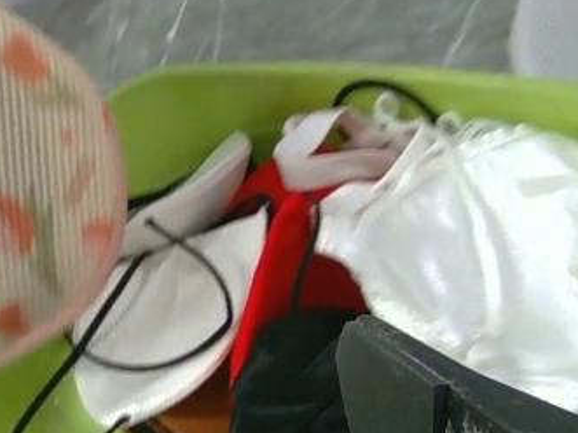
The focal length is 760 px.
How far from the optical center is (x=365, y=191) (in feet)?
1.192

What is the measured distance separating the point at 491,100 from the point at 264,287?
161 mm

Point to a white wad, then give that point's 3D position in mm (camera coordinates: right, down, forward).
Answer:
(509, 241), at (98, 12, 373)

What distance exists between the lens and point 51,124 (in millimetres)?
298

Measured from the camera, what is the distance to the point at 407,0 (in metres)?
0.567

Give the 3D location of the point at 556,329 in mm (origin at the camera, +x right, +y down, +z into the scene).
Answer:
(111, 48, 347)

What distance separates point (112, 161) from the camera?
313 millimetres

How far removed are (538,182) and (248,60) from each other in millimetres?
272

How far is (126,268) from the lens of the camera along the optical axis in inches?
16.22

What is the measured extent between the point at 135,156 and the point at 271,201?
5.77 inches

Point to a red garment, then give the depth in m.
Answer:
(290, 257), 0.343 m

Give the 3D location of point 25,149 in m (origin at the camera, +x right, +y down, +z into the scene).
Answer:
(-0.107, -0.027, 0.295)

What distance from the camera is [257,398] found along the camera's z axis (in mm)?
302

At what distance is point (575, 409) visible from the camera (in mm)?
324

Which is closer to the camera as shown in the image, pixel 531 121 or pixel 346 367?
pixel 346 367

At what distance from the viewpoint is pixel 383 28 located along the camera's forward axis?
560 millimetres

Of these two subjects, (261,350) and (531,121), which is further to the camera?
(531,121)

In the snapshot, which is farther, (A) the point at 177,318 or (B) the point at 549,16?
(B) the point at 549,16

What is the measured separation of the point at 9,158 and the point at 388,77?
219 mm
